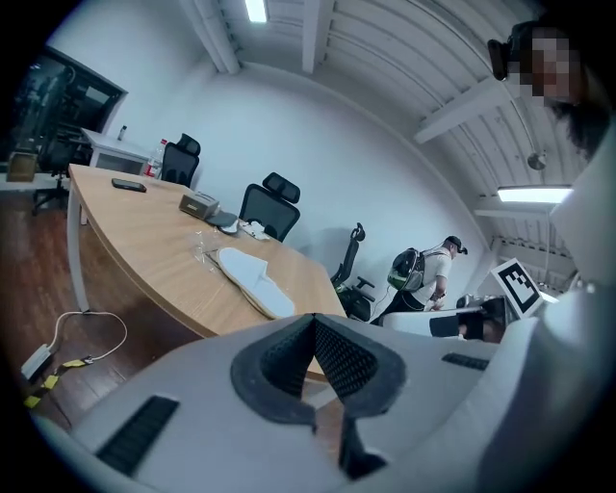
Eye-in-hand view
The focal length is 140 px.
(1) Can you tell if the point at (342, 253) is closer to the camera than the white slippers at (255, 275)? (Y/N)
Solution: N
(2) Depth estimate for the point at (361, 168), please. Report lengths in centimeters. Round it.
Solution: 165 centimeters
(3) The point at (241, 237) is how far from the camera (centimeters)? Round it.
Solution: 62 centimeters
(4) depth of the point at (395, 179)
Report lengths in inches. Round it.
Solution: 67 inches
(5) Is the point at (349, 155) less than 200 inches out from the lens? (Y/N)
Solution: Y
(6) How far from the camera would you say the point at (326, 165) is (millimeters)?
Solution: 1618 millimeters
